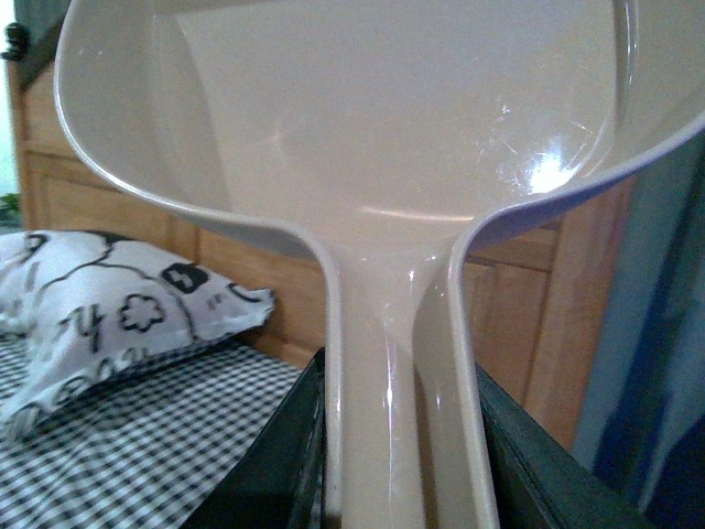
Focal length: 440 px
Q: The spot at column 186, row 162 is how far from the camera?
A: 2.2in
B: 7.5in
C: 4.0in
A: B
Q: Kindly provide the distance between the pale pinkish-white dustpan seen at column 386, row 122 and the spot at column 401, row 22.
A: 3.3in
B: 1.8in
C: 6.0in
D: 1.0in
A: B
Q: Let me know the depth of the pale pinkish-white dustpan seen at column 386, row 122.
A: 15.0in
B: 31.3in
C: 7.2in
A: C
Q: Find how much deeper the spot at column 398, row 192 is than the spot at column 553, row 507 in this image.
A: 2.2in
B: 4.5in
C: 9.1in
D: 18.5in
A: B
